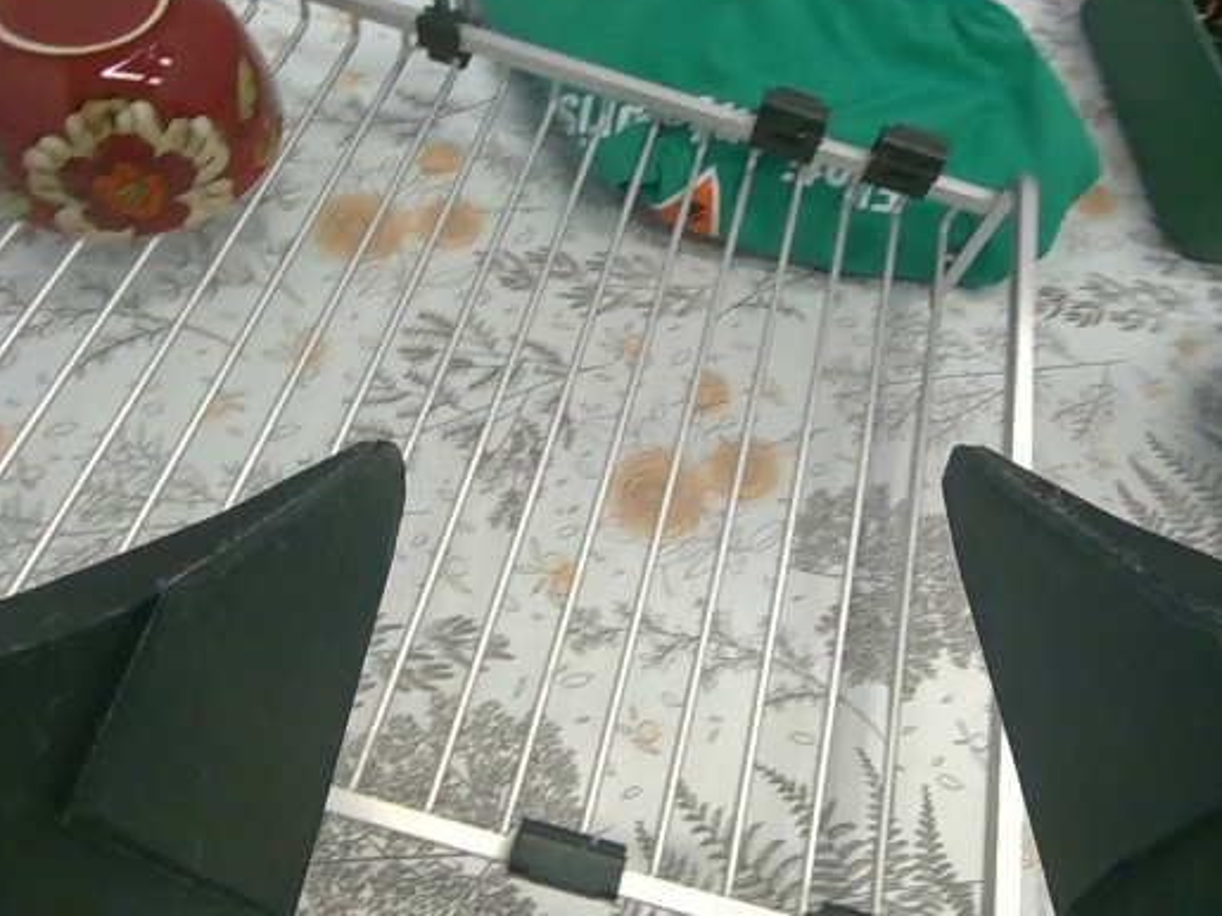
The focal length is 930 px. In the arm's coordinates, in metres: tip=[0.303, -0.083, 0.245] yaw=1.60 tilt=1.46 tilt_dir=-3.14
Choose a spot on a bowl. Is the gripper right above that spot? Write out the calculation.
Bowl: at (112, 103)
Going straight down, the gripper lands at: (531, 736)
Error right in the image ≈ -0.168 m
Error up in the image ≈ 0.173 m
Image right, in the arm's axes = (cos(yaw), sin(yaw)) = (cos(1.60), sin(1.60)) = (-0.029, 1.000)
Image up, in the arm's axes = (-sin(yaw), cos(yaw)) = (-1.000, -0.029)
Move = error right * image right + error up * image up = -0.168 * (-0.029, 1.000) + 0.173 * (-1.000, -0.029) = (-0.168, -0.173) m
Target = tip + move = (0.303, -0.083) + (-0.168, -0.173) = (0.135, -0.256) m
Distance to move = sqrt((-0.168)^2 + (-0.173)^2) = 0.241 m
Lined up (within 0.02 m)? 0.241 >= 0.02, so no
